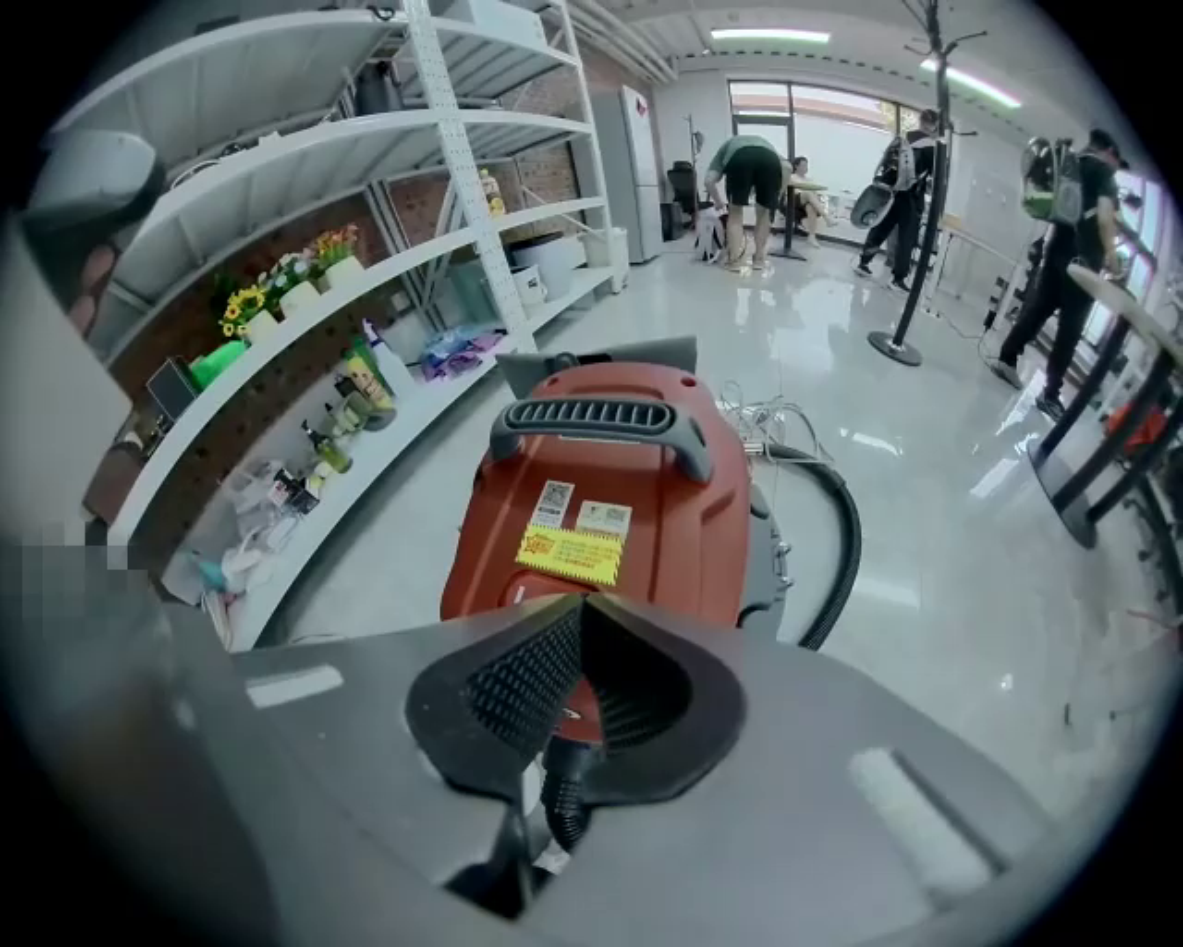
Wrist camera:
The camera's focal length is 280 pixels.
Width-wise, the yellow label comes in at 0.025 meters.
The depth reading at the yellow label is 0.146 meters.
